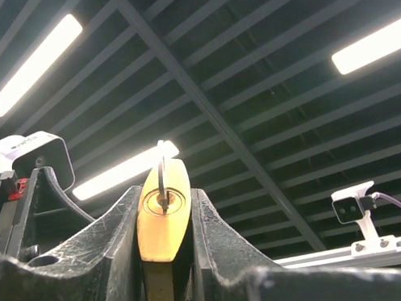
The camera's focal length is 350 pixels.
Question: Which lies at the greater depth: the padlock at (163, 227) or point (360, 166)?
Options: point (360, 166) | the padlock at (163, 227)
Answer: point (360, 166)

Question: From where this photo was taken, how far away is point (196, 130)?
Options: 129 centimeters | 234 centimeters
Answer: 234 centimeters

Question: Is it point (261, 203) or point (205, 105) that's closer to the camera?
Options: point (205, 105) | point (261, 203)
Answer: point (205, 105)

Question: Looking at this photo, would you say point (90, 70) is nearer to the camera than point (263, 3)?
Options: Yes | No
Answer: No

Question: Distance of point (309, 233) from the lens?
Options: 138 centimeters | 240 centimeters
Answer: 240 centimeters

Question: What's the 3D distance the padlock at (163, 227) to point (196, 130)?
Options: 104 centimeters | 480 centimeters | 223 centimeters | 1034 centimeters
Answer: 223 centimeters

